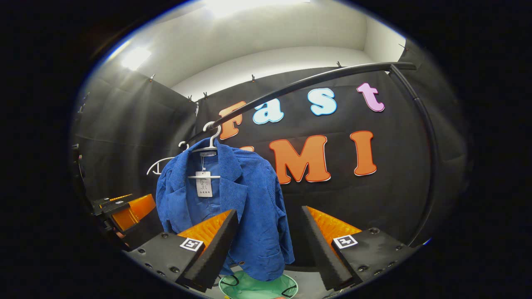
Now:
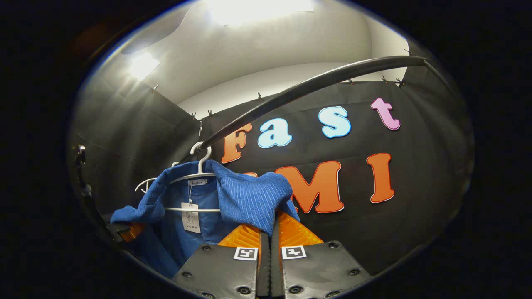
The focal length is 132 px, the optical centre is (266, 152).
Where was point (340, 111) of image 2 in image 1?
[327, 92]
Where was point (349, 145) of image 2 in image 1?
[335, 122]
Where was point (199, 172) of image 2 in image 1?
[210, 146]
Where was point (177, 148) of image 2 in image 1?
[177, 130]
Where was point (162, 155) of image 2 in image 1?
[164, 139]
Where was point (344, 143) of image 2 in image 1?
[330, 120]
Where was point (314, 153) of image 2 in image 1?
[303, 128]
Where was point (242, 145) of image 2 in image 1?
[239, 122]
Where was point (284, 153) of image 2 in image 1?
[277, 128]
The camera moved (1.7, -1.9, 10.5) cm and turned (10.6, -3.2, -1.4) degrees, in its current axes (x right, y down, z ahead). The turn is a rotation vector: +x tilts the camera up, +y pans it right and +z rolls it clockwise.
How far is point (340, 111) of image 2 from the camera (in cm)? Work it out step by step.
Same point in image 1: (327, 92)
Lens distortion: too large to triangulate
Estimated depth ≈ 71.8 cm
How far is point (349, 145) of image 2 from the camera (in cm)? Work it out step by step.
Same point in image 1: (335, 122)
Lens distortion: too large to triangulate
Estimated depth ≈ 63.3 cm
